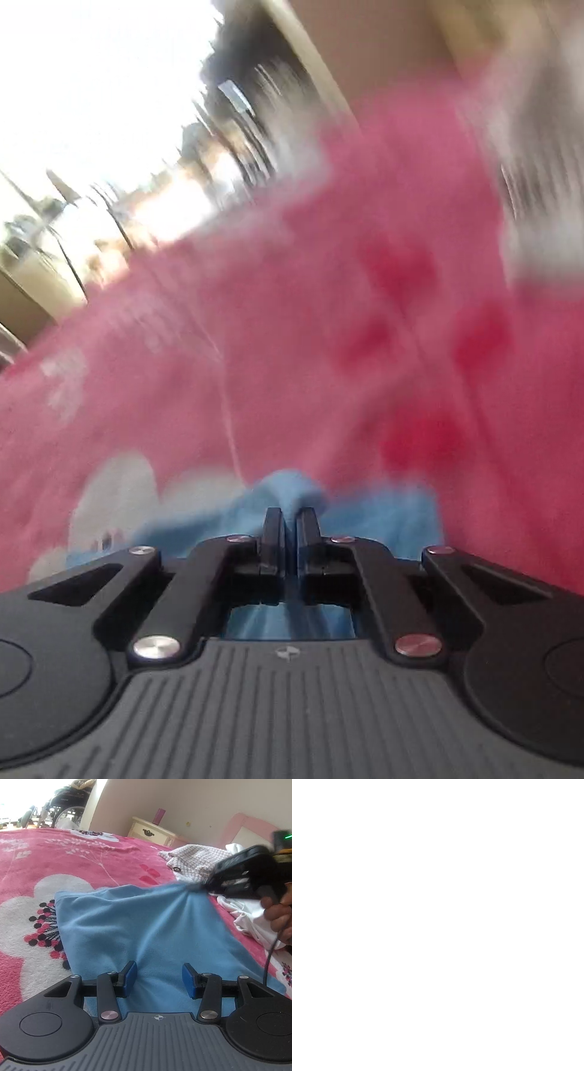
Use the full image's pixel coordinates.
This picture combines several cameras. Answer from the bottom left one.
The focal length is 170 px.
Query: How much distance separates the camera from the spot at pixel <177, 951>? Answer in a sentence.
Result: In this image, the depth of the spot at pixel <177, 951> is roughly 177 mm.
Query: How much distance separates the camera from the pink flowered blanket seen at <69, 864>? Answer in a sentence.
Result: In this image, the depth of the pink flowered blanket seen at <69, 864> is roughly 299 mm.
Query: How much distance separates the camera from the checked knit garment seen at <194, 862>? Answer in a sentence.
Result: In this image, the depth of the checked knit garment seen at <194, 862> is roughly 542 mm.
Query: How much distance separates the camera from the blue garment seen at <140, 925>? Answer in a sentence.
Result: In this image, the depth of the blue garment seen at <140, 925> is roughly 191 mm.
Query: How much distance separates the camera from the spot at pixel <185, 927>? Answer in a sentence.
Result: In this image, the depth of the spot at pixel <185, 927> is roughly 206 mm.
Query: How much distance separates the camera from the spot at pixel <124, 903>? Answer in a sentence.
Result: In this image, the depth of the spot at pixel <124, 903> is roughly 198 mm.
